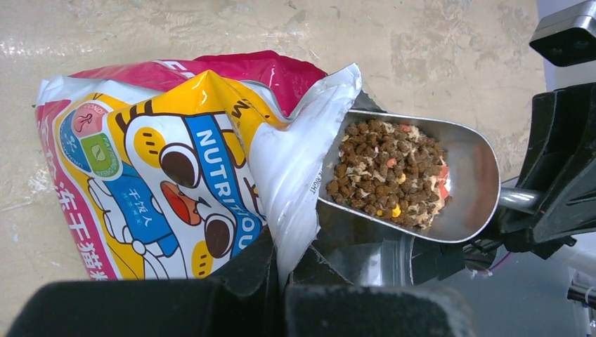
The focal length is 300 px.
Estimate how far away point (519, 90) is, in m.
0.60
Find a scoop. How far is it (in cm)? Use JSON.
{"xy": [472, 185], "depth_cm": 21.9}
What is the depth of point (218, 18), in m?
0.38
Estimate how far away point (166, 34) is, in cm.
35.3
